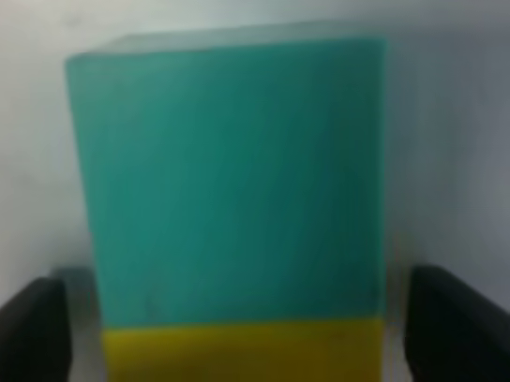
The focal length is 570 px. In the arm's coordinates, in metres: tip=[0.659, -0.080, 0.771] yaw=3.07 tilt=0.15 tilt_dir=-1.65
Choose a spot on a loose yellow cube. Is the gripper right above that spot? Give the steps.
Loose yellow cube: pixel (242, 354)
Spot straight below the gripper: (223, 300)
Error right in the image ≈ 0.002 m
Error up in the image ≈ 0.002 m
Image right, in the arm's axes = (cos(yaw), sin(yaw)) = (cos(3.07), sin(3.07)) = (-0.997, 0.072)
Image up, in the arm's axes = (-sin(yaw), cos(yaw)) = (-0.072, -0.997)
Move = error right × image right + error up × image up = 0.002 × (-0.997, 0.072) + 0.002 × (-0.072, -0.997) = (-0.002, -0.002) m
Goal = tip + move = (0.659, -0.080) + (-0.002, -0.002) = (0.657, -0.082) m
Length of the move = √((-0.002)² + (-0.002)²) = 0.003 m
Lined up (within 0.02 m)? 0.003 < 0.02, so yes
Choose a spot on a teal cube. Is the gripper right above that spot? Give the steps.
Teal cube: pixel (234, 181)
Spot straight below the gripper: (223, 300)
Error right in the image ≈ 0.001 m
Error up in the image ≈ 0.033 m
Image right, in the arm's axes = (cos(yaw), sin(yaw)) = (cos(3.07), sin(3.07)) = (-0.997, 0.072)
Image up, in the arm's axes = (-sin(yaw), cos(yaw)) = (-0.072, -0.997)
Move = error right × image right + error up × image up = 0.001 × (-0.997, 0.072) + 0.033 × (-0.072, -0.997) = (-0.003, -0.033) m
Goal = tip + move = (0.659, -0.080) + (-0.003, -0.033) = (0.656, -0.113) m
Length of the move = √((-0.003)² + (-0.033)²) = 0.033 m
Lined up (within 0.02 m)? 0.033 ≥ 0.02, so no
